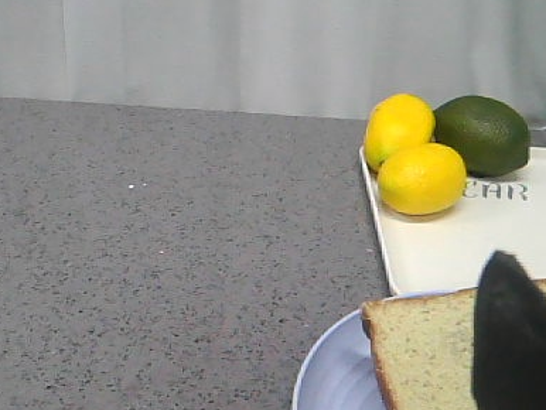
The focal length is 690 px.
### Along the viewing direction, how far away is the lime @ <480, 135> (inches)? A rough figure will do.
About 24 inches

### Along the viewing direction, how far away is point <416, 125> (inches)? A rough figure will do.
About 23 inches

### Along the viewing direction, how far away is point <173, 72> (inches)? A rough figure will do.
About 29 inches

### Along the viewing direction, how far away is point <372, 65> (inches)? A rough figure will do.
About 29 inches

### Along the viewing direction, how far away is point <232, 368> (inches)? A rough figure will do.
About 16 inches

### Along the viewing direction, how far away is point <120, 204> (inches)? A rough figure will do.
About 22 inches

